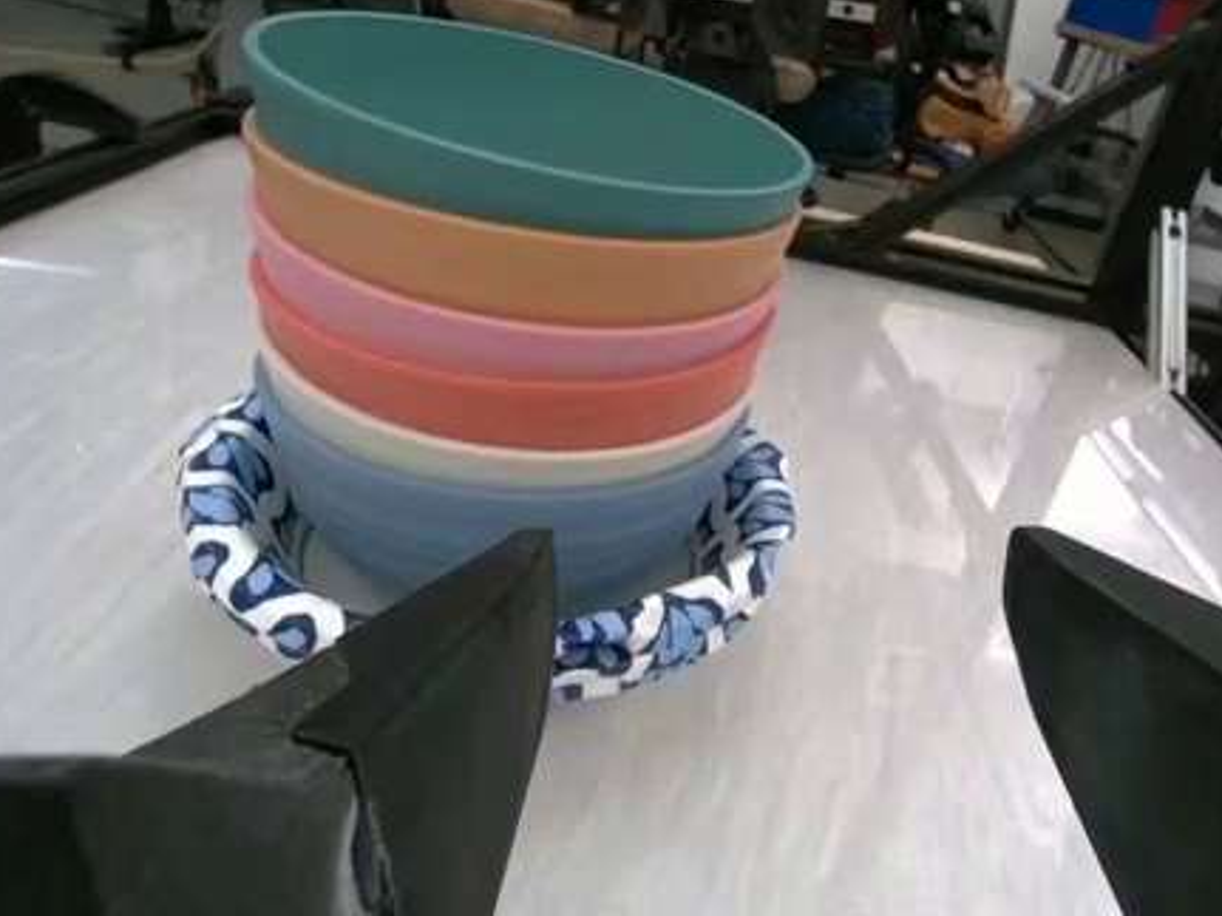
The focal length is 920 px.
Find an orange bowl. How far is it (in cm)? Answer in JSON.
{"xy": [472, 265], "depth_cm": 19.2}
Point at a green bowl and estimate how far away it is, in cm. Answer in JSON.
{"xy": [472, 120], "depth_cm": 28.3}
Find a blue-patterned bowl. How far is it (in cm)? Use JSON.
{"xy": [647, 636], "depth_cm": 23.2}
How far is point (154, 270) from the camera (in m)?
0.486
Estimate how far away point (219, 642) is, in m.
0.267
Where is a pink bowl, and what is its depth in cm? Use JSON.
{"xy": [421, 333], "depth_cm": 19.9}
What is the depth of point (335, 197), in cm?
19.4
